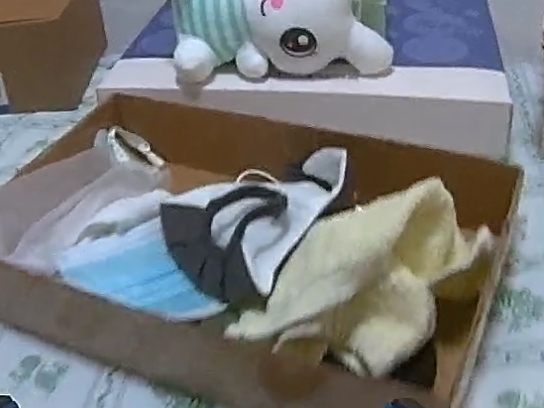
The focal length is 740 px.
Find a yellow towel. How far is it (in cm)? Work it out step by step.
Location: (360, 287)
Endpoints: (308, 233), (422, 345)
Size in pixels = sqrt((422 - 308)^2 + (345 - 233)^2) = 160 px
Physical size ≈ 8.8 cm
Depth = focal length * physical size / size in pixels = 740 * 8.8 / 160 = 40.7 cm
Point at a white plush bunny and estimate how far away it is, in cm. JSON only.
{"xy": [277, 9], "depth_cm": 56.1}
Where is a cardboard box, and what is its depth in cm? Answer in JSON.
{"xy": [30, 40], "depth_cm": 67.1}
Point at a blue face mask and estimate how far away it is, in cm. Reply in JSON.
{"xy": [129, 268], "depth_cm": 45.8}
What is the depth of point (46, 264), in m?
0.461
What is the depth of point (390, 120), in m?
0.572
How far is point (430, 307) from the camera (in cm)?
39.5
